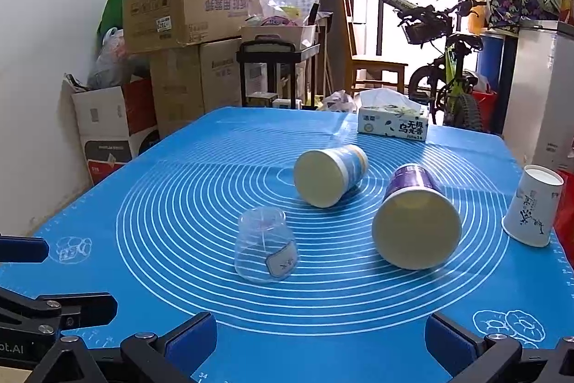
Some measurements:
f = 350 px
[request] Is the claim 'the bicycle is not on the left side of the photo' correct?
[reply] yes
[request] After img = np.fliplr(img), which side of the white paper cup at (528, 220) is the cream paper cup at (415, 228) on, right or left?
[reply] right
[request] If someone said the cream paper cup at (415, 228) is nearer the camera than the bicycle, would they be right or wrong?
[reply] right
[request] Which side of the photo, bottom or top, should a crop start from so that the white paper cup at (528, 220) disappears before the bicycle?
[reply] bottom
[request] If a lamp at the camera lit two equally pale objects, which would get less light, the white paper cup at (528, 220) or the bicycle?
[reply] the bicycle
